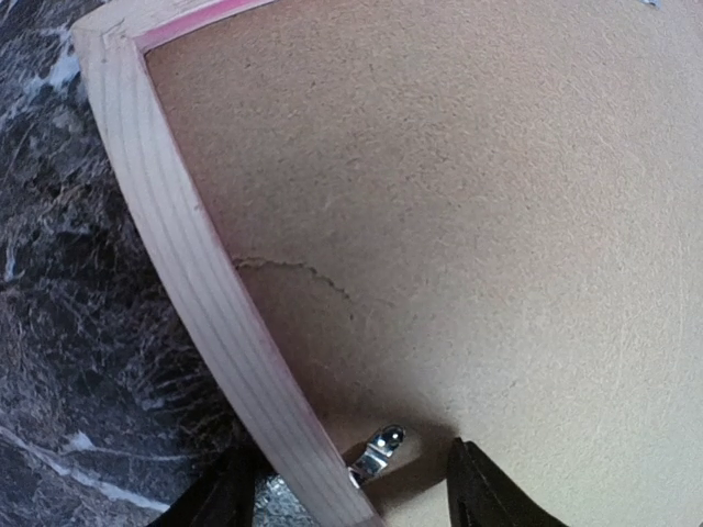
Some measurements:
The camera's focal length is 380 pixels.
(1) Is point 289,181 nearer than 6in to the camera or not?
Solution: yep
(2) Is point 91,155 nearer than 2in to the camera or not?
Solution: nope
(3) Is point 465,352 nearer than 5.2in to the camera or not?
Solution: yep
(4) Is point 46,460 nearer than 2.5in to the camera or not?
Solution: nope
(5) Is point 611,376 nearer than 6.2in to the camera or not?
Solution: yep
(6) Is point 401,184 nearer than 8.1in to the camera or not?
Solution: yep
